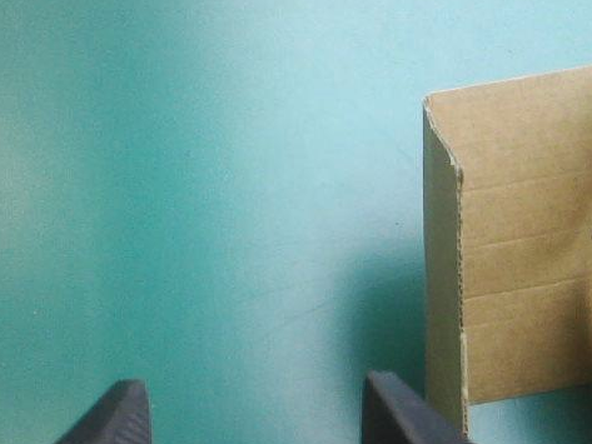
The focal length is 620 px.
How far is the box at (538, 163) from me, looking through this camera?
Approx. 27.6 cm.
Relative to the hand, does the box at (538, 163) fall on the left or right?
Right.
